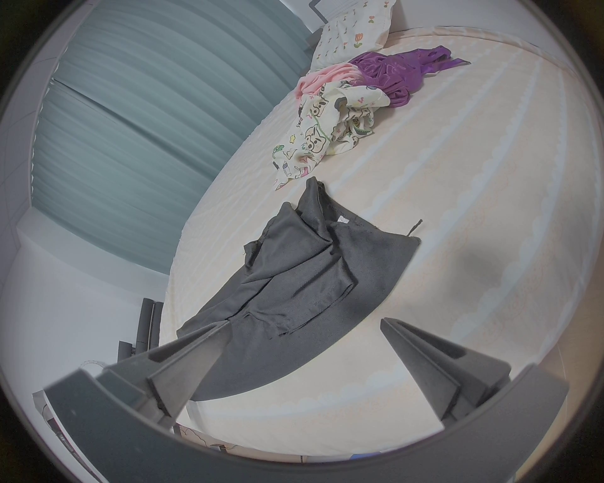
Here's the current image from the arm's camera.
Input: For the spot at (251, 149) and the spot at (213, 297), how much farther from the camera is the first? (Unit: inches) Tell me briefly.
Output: 14.5 inches.
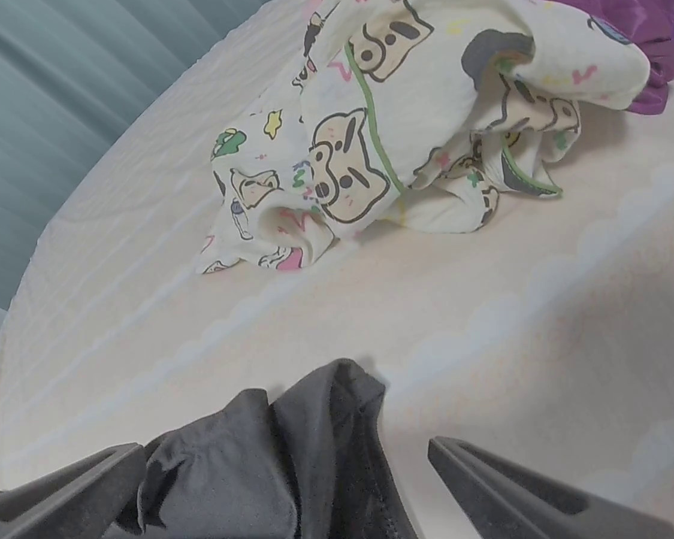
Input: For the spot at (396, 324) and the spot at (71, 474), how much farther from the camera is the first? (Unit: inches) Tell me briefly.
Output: 3.6 inches.
